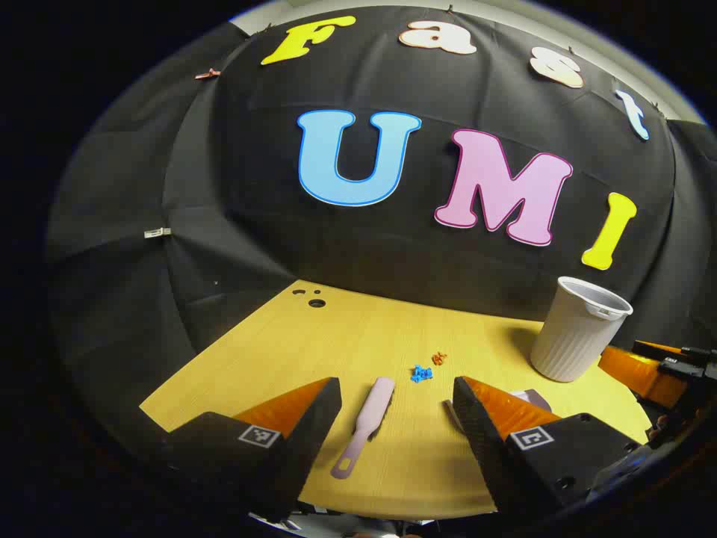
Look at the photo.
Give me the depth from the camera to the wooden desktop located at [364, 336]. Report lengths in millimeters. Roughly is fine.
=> 637
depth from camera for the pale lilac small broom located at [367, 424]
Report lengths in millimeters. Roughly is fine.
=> 324
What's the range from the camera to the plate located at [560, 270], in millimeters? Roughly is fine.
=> not in the image
